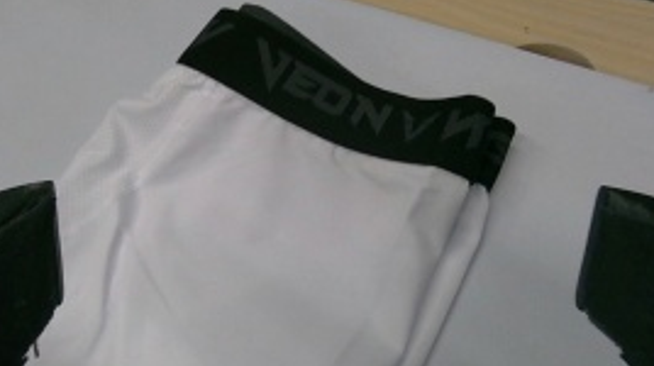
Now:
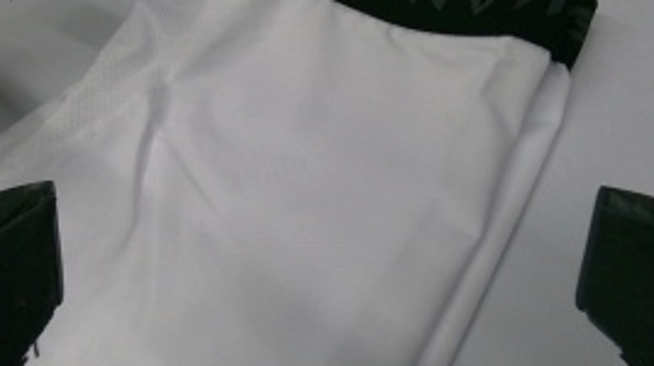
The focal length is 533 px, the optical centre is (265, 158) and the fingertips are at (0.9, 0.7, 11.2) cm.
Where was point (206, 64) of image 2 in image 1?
[171, 172]
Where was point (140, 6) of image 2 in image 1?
[112, 113]
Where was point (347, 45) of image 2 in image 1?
[296, 161]
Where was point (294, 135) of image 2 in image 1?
[247, 245]
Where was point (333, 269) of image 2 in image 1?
out of view
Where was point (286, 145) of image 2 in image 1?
[240, 254]
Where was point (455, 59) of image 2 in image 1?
[388, 182]
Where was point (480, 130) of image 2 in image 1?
[407, 251]
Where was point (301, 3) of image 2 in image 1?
[257, 121]
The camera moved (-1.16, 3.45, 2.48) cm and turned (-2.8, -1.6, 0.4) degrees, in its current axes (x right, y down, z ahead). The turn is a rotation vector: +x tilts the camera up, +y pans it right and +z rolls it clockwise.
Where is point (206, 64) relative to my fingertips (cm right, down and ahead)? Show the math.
Match in image 1: (171, 172)
Lens distortion: small
Without the rotation = (171, 172) rotated by (2.8, 1.6, -0.4) degrees = (186, 147)
Disparity in y = 147 − 64 = 83 px
Pixels from centre = 147 − 158 = -11 px
Depth = (focal length × move down − pixels from centre × move ahead) / disparity = (533 × 3.45 − (-11) × 2.48) / 83 = (1838.85 − (-27.28)) / 83 = 1866.13 / 83 = 22.5 cm
Right of the camera = (x − centre x) × depth / focal length = (206 − 265) × 22.5 / 533 = -2.5 cm
Down from the camera = (y − centre y) × depth / focal length = (64 − 158) × 22.5 / 533 = -4.0 cm
Offset = (right, down, depth) − fingertips = (-2.5, -4.0, 22.5) − (0.9, 0.7, 11.2) = (-3.4, -4.7, 11.3) cm
Between the fingers? no
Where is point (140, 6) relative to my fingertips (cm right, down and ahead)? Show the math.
Match in image 1: (112, 113)
Lens distortion: small
Without the rotation = (112, 113) rotated by (2.8, 1.6, -0.4) degrees = (127, 88)
Disparity in y = 88 − 6 = 82 px
Pixels from centre = 88 − 158 = -70 px
Depth = (focal length × move down − pixels from centre × move ahead) / disparity = (533 × 3.45 − (-70) × 2.48) / 82 = (1838.85 − (-173.6)) / 82 = 2012.45 / 82 = 24.5 cm
Right of the camera = (x − centre x) × depth / focal length = (140 − 265) × 24.5 / 533 = -5.7 cm
Down from the camera = (y − centre y) × depth / focal length = (6 − 158) × 24.5 / 533 = -7.0 cm
Offset = (right, down, depth) − fingertips = (-5.7, -7.0, 24.5) − (0.9, 0.7, 11.2) = (-6.6, -7.7, 13.3) cm
Between the fingers? no
